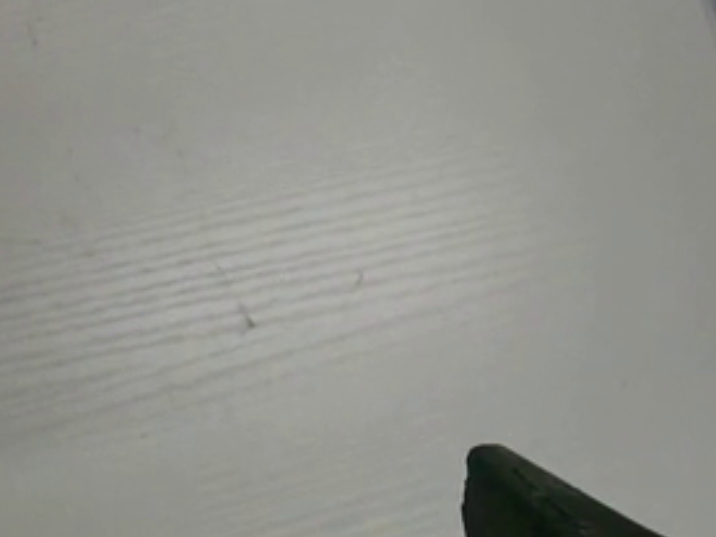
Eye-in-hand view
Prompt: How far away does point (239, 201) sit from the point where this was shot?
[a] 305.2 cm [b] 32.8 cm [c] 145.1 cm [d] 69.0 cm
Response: b

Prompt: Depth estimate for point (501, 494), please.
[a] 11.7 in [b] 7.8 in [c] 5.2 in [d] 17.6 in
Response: c

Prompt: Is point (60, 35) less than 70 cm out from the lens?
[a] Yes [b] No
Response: a

